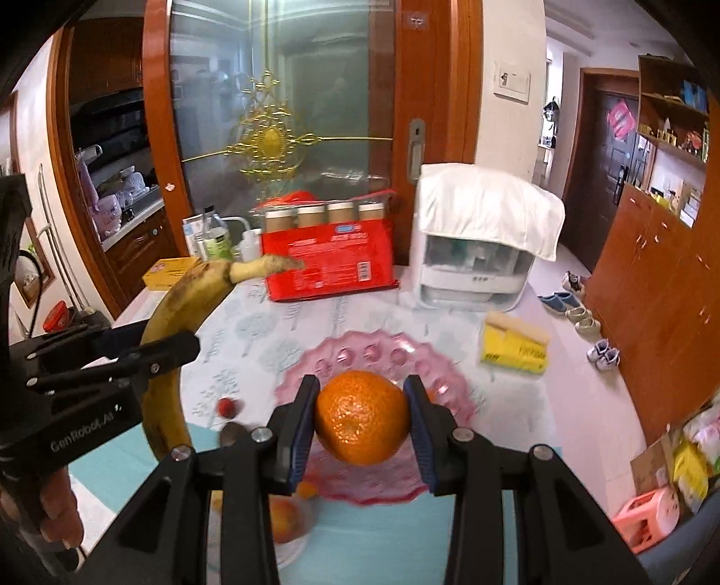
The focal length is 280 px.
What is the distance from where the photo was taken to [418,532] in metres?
0.25

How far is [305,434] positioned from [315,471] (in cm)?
26.5

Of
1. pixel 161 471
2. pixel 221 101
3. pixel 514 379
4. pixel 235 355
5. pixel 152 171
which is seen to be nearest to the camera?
pixel 161 471

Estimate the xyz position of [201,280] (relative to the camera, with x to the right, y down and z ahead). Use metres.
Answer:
(-0.093, -0.008, 0.142)

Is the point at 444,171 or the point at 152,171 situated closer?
the point at 444,171

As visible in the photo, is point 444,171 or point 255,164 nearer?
point 444,171

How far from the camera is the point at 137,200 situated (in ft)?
4.04

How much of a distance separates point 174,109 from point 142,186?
3.972 ft

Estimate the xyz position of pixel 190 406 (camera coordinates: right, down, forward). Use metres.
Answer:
(-0.303, 0.198, 0.392)

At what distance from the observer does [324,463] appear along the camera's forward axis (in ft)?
1.00

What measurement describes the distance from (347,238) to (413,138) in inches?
11.07

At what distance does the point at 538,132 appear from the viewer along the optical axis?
47.2cm

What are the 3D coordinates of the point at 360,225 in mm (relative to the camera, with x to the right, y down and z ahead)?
(0, -142, 571)

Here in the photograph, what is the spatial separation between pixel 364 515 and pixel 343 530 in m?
0.04

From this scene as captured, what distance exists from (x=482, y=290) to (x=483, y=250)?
83 millimetres

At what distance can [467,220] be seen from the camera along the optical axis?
1.430ft

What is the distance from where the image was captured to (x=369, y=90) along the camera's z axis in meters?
0.52

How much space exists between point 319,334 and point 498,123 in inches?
24.24

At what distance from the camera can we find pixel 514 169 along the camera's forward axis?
0.54 m

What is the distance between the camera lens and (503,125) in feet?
1.58

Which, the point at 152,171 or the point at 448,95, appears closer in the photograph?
the point at 448,95

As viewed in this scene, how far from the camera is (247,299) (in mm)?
627

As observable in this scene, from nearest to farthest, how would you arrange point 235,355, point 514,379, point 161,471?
point 161,471 < point 514,379 < point 235,355
